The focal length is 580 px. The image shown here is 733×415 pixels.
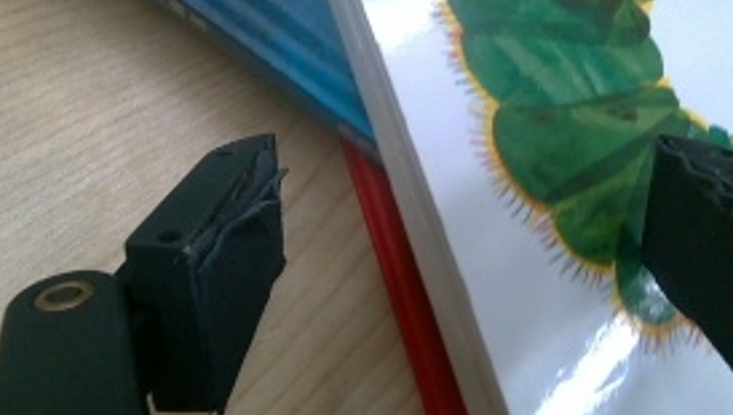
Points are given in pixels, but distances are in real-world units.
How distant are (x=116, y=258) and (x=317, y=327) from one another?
44 mm

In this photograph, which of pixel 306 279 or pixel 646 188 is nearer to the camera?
pixel 646 188

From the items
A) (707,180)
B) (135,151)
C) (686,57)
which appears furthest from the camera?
(135,151)

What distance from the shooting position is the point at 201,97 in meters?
0.131

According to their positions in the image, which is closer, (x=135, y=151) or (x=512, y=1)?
(x=512, y=1)

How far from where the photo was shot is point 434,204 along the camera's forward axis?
8.4cm

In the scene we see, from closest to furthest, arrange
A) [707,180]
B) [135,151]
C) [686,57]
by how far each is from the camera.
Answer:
[707,180], [686,57], [135,151]

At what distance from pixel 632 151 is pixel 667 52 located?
0.023 metres

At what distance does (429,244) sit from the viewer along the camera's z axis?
88mm

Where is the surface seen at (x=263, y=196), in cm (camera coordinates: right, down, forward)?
(-1.5, -0.2, 8.9)

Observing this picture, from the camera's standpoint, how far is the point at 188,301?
7.0cm

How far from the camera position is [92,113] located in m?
0.124

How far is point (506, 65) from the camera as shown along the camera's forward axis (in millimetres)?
92

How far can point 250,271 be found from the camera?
85 mm

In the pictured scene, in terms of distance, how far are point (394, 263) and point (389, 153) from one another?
0.141ft

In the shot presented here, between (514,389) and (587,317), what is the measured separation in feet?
0.053

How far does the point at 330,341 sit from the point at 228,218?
0.060 meters

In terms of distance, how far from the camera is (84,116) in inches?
4.87

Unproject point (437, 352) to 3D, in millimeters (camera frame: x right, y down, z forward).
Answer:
(16, 31, 127)

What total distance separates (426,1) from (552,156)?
3.2 centimetres

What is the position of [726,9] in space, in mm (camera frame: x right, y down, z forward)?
(76, -42, 114)

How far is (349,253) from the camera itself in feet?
0.442

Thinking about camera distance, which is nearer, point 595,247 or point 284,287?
point 595,247
